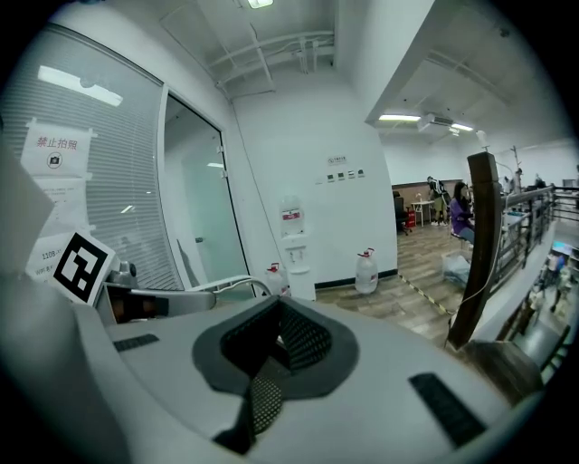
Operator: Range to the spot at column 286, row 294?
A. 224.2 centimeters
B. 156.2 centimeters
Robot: B
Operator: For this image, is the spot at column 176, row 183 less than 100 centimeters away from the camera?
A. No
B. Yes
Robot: A
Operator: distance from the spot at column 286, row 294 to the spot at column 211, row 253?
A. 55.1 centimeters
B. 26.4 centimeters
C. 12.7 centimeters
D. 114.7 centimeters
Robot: D
